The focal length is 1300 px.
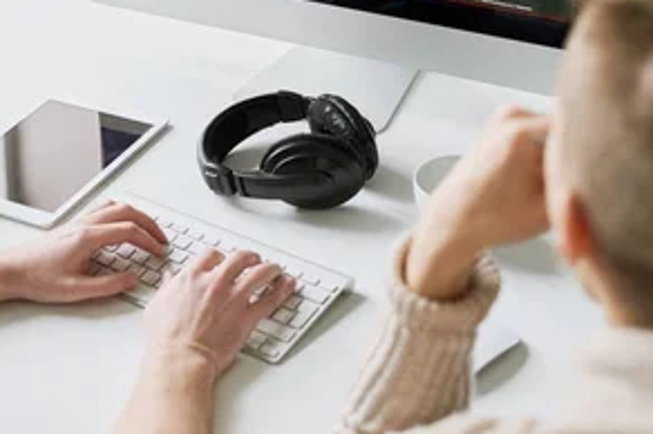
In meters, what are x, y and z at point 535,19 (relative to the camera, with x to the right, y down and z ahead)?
(0.20, -0.19, 1.27)

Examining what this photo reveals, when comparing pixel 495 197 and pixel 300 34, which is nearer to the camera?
pixel 495 197

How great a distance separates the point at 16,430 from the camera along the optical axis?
1049mm

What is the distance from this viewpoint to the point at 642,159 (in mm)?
623

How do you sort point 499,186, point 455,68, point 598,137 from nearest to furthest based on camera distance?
point 598,137
point 499,186
point 455,68

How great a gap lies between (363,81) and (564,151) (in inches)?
31.0

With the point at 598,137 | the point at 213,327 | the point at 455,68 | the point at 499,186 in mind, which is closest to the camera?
the point at 598,137

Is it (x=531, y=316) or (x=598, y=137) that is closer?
(x=598, y=137)

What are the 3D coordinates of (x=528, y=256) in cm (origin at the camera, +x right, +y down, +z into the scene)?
(19, 4, 121)

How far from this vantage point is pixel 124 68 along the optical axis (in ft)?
5.07

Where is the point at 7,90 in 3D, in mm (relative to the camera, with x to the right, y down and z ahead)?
(-376, -149, 1513)

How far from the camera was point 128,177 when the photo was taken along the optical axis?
135 cm

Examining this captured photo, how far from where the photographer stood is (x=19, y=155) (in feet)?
4.55

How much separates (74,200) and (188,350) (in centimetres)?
30

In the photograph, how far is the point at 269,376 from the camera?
109cm

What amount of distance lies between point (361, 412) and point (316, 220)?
40 centimetres

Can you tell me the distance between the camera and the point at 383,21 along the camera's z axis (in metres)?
1.35

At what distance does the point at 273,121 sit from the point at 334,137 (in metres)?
0.12

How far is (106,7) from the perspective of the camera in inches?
65.9

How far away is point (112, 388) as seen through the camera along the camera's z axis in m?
1.09

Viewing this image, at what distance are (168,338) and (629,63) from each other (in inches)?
22.2

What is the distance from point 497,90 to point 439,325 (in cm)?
63

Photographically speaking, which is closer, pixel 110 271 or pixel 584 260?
pixel 584 260
